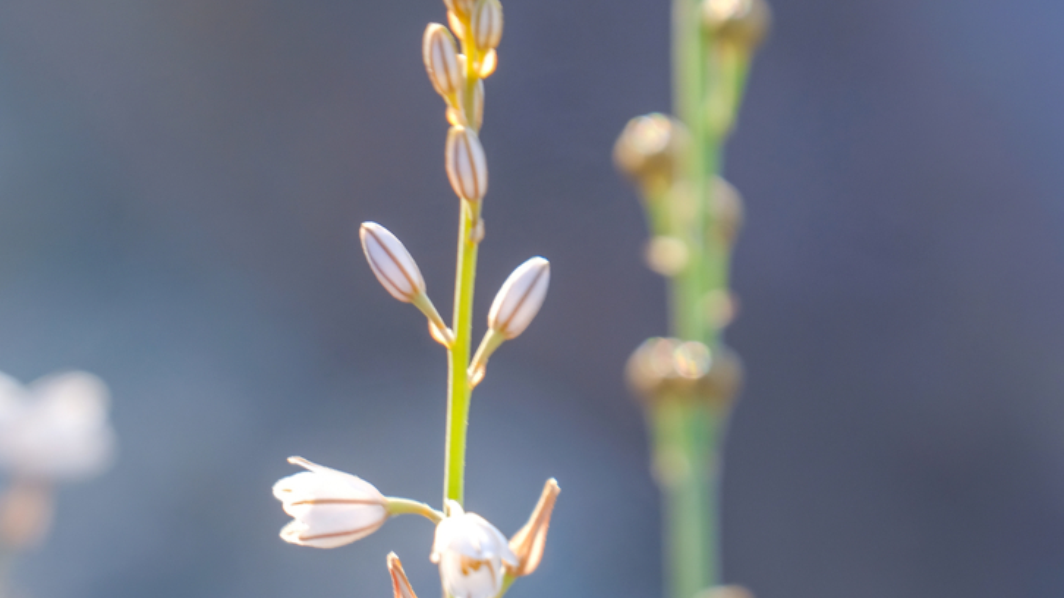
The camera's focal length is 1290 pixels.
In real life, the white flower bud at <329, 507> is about 0.011 meters long.
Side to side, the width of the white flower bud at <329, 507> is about 0.008 meters.
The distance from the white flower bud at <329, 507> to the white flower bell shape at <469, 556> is 0.018 meters.
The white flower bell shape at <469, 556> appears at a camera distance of 0.112 meters.
